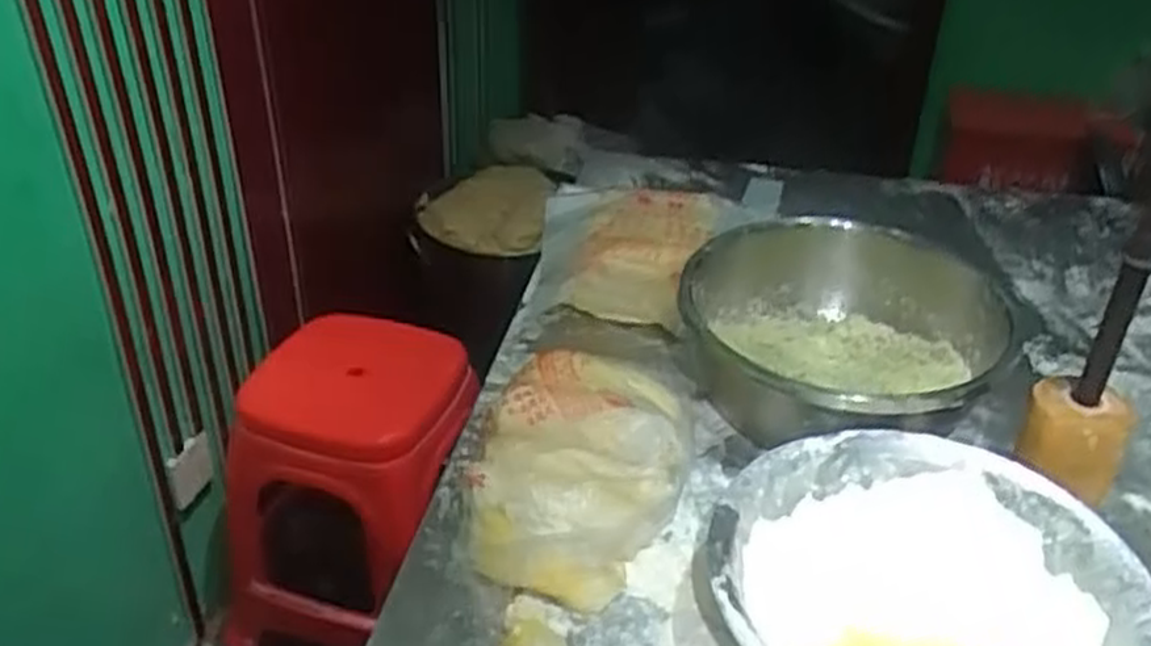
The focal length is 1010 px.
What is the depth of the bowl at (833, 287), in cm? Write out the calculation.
Opposite edges: (683, 326), (1015, 326)
Actual size ≈ 30.3 cm
Size in the image = 1015 - 683 = 332 px
Depth = focal length × actual size / size in the image = 1010 × 30.3 / 332 = 92.2 cm
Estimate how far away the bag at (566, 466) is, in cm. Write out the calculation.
Opposite edges: (620, 360), (526, 591)
Actual size ≈ 19.8 cm
Size in the image = √((620 - 526)² + (591 - 360)²) = 249 px
Depth = focal length × actual size / size in the image = 1010 × 19.8 / 249 = 80.3 cm
